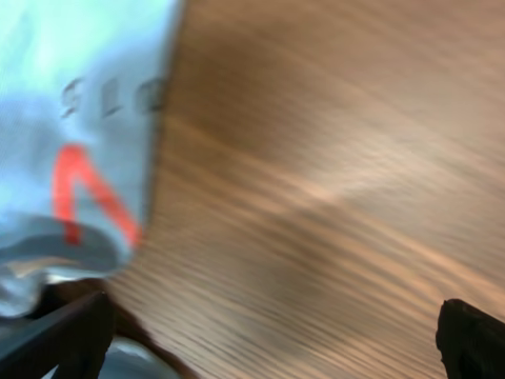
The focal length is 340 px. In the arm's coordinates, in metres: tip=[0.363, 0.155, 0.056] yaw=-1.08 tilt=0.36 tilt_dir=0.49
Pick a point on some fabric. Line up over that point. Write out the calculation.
Fabric: at (53, 63)
Spot straight below the gripper: (275, 249)
Gap right in the image ~ -0.089 m
Gap up in the image ~ 0.079 m
Image right, in the arm's axes = (cos(yaw), sin(yaw)) = (cos(-1.08), sin(-1.08)) = (0.471, -0.882)
Image up, in the arm's axes = (-sin(yaw), cos(yaw)) = (0.882, 0.471)
Move = gap right * image right + gap up * image up = -0.089 * (0.471, -0.882) + 0.079 * (0.882, 0.471) = (0.028, 0.116) m
New position = tip + move = (0.363, 0.155) + (0.028, 0.116) = (0.391, 0.271) m
Length of the move = sqrt(0.028**2 + 0.116**2) = 0.119 m
Lined up before moving (within 0.02 m)? 0.119 >= 0.02, so no
